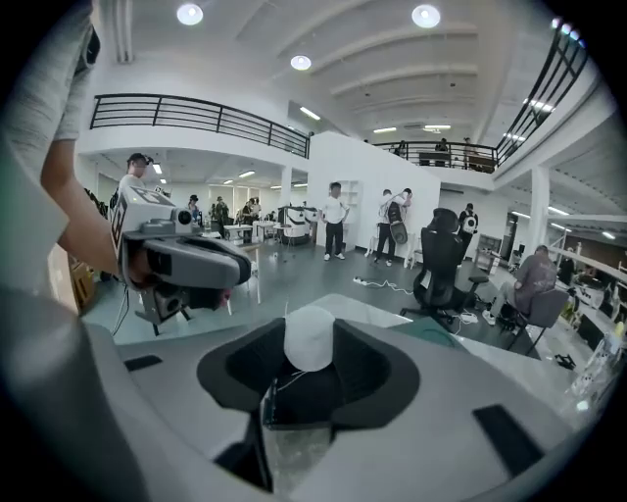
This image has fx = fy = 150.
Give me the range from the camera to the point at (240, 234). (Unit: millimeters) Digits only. 4485
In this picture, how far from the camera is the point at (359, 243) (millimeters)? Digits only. 4027
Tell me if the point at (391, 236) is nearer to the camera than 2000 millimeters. no
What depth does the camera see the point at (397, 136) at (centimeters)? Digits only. 575.7
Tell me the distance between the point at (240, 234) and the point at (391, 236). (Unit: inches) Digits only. 170.0
